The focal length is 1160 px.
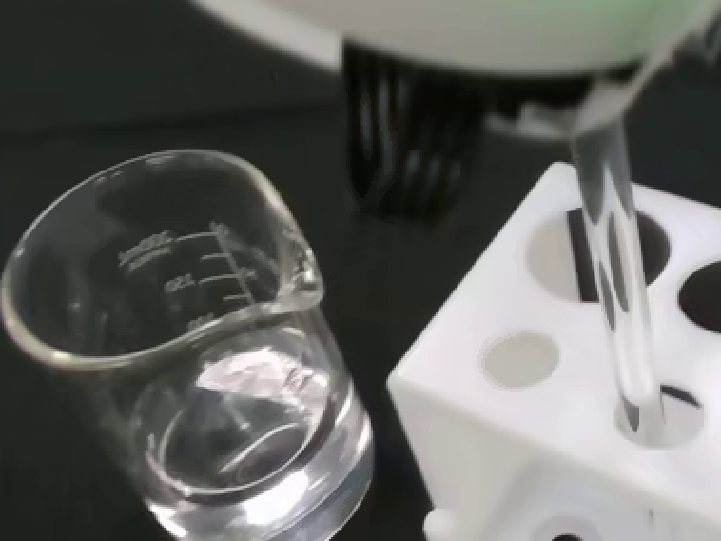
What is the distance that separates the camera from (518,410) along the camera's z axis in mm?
228

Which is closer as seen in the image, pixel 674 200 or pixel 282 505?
pixel 674 200

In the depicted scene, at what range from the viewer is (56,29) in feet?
1.73

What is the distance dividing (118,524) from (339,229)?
0.12 meters

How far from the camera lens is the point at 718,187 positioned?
0.37m

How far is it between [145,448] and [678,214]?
137mm

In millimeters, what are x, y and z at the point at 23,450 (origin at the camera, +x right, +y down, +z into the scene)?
(-105, 57, 368)

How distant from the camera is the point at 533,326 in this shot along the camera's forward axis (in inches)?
9.46

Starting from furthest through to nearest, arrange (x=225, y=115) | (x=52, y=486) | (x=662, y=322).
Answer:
1. (x=225, y=115)
2. (x=52, y=486)
3. (x=662, y=322)

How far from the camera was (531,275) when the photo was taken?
25.1 cm

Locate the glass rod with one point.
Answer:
[624, 286]

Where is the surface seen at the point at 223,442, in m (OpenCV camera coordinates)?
(-0.033, 0.042, 0.284)

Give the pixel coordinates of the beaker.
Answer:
(202,370)

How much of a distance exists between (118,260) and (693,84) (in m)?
0.22

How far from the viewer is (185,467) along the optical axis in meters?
0.29

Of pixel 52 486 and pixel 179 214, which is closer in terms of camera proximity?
pixel 179 214

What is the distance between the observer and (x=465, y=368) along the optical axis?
0.24 m

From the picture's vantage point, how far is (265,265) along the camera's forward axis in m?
0.31

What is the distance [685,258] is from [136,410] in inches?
5.04
